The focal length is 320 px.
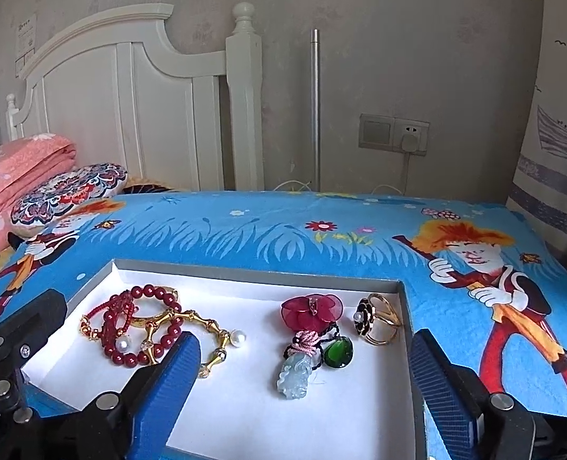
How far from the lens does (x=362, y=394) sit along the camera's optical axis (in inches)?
7.56

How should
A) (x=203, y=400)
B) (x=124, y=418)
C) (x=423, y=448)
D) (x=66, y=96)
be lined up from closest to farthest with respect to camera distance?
(x=124, y=418)
(x=423, y=448)
(x=203, y=400)
(x=66, y=96)

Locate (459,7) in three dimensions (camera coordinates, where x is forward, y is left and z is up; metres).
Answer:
(0.551, -0.400, 0.543)

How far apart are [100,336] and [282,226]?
0.865ft

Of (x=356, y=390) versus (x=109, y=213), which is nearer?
(x=356, y=390)

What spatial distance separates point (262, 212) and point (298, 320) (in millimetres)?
257

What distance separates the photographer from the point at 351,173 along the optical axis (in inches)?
32.62

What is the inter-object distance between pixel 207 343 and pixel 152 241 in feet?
0.700

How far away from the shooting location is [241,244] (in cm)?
38.8

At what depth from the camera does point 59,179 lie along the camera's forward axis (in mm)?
788

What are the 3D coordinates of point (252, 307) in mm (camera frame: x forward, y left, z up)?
(279, 27, -68)

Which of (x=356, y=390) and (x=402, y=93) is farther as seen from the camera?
(x=402, y=93)

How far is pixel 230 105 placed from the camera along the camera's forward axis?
0.838 m

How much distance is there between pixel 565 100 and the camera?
34.6 centimetres

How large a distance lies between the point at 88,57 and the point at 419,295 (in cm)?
124.7

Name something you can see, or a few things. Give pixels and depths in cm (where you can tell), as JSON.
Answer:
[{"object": "white floor", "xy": [283, 432], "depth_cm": 17.2}, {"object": "black-flower gold ring", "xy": [377, 319]}]

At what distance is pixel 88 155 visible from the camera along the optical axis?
3.542 feet

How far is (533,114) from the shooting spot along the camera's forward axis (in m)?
0.435
